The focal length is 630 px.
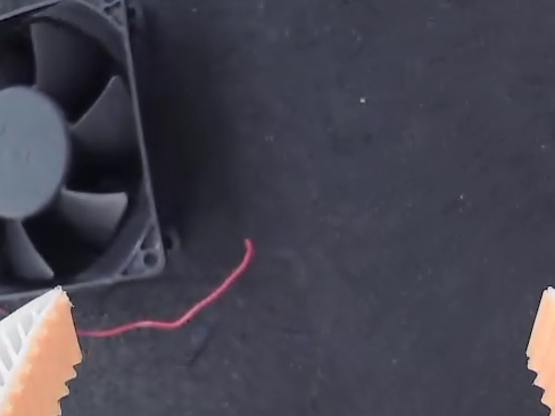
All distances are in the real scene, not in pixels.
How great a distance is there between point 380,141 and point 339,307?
0.060 m

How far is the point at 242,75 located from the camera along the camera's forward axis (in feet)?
0.702

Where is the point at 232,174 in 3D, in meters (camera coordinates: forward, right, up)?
(0.216, -0.015, 0.012)

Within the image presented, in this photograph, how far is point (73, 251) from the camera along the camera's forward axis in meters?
0.193

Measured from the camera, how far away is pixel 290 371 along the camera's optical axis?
0.221 meters

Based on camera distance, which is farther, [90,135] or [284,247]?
[284,247]

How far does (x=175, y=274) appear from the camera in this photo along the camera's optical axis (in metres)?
0.218

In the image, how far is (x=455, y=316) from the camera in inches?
8.67

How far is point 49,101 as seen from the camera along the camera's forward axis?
0.607 ft

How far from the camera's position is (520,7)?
0.212 m

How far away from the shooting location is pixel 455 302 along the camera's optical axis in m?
0.220

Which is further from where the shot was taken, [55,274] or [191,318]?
[191,318]

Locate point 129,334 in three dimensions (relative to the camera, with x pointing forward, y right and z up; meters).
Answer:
(0.220, -0.055, -0.046)

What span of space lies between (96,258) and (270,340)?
0.069 metres

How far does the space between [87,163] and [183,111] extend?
41 mm

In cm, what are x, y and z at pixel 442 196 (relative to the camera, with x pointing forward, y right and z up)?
(21.7, 5.9, 0.4)

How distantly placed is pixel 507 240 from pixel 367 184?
57mm

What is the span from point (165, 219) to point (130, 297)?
0.034 metres

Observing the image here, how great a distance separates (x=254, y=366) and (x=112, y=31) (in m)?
0.127

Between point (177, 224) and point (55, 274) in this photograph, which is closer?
point (55, 274)

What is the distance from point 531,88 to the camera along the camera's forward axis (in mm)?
214
